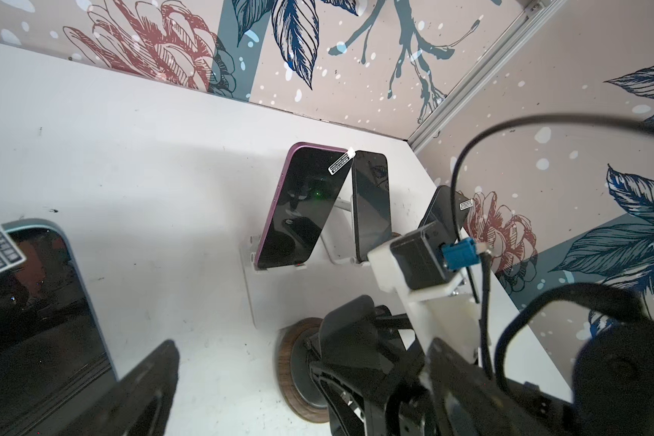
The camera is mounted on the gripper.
1. As seen in the frame, on which horizontal side of the fingertips is the black phone at <369, 172>?
Right.
2. Please indicate whether the gripper jaws are to the right or left of the purple phone at <308, 189> in the image.
Left.
3. With the camera as the reference point, is the purple phone at <308, 189> closer or farther than the black phone at <369, 172>?
Closer.
